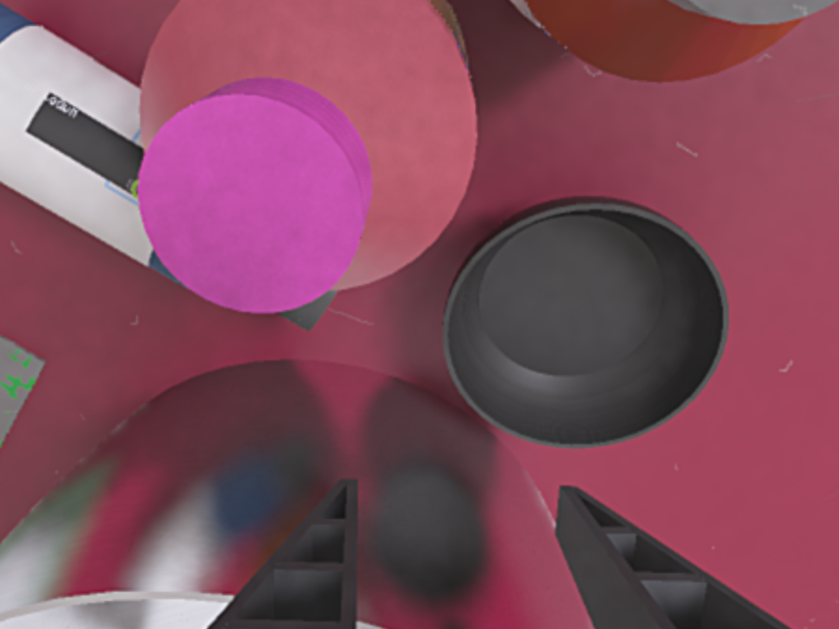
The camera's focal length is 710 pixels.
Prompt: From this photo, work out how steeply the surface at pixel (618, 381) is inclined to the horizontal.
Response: 50 deg

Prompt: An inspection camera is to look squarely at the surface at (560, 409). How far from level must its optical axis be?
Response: 26 deg

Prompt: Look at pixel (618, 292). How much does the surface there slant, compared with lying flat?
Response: 0 deg

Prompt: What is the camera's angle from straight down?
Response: 27 deg

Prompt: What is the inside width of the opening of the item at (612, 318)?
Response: 3.1 inches

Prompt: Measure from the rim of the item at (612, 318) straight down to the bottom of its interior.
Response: 0.9 inches

